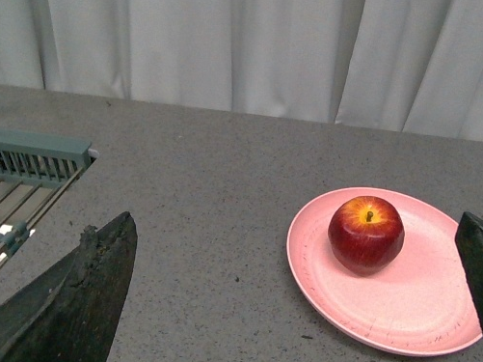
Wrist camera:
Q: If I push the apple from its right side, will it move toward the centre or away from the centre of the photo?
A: toward the centre
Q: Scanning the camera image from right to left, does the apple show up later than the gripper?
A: no
